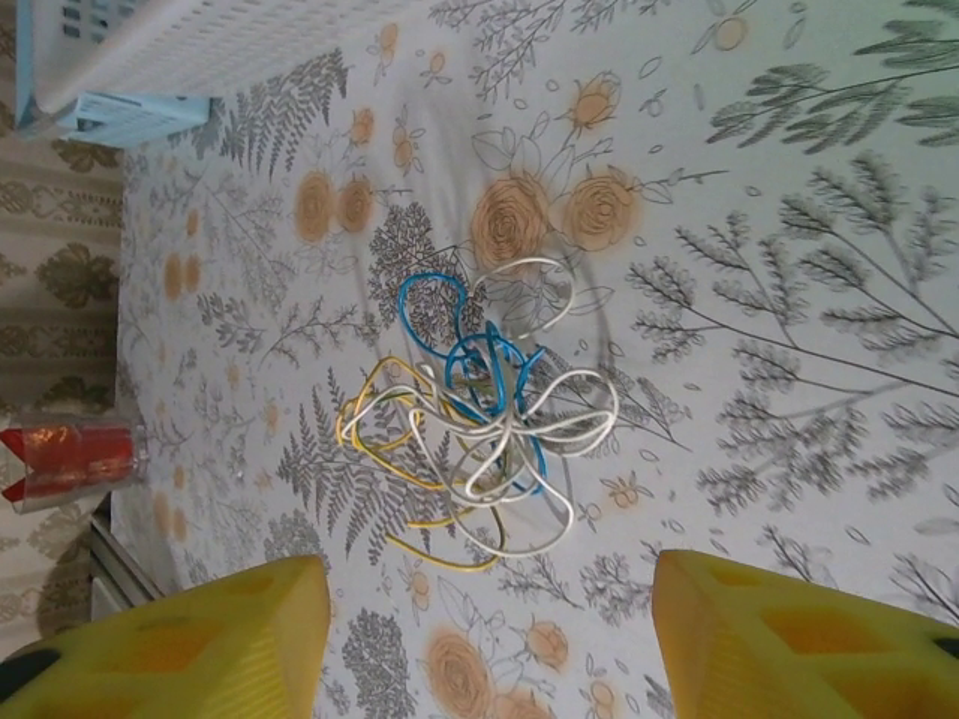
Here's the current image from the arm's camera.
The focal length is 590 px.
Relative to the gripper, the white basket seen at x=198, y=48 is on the left.
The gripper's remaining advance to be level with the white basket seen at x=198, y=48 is 22.9 centimetres.
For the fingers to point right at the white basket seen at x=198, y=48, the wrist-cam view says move up.
